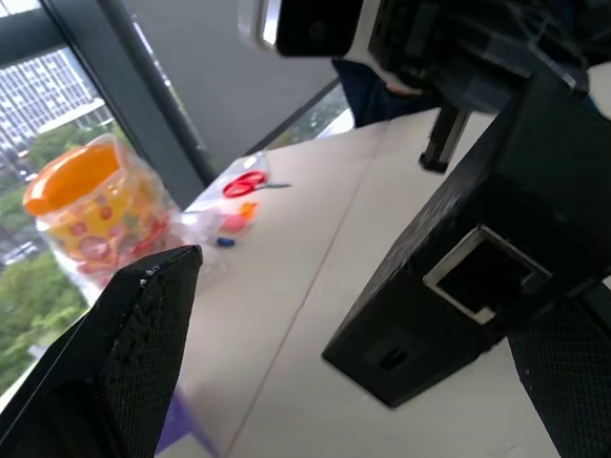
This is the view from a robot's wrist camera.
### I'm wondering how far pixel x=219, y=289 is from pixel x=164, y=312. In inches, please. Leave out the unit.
17

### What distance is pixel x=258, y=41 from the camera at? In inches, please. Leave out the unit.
7

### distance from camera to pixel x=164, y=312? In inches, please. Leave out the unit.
3

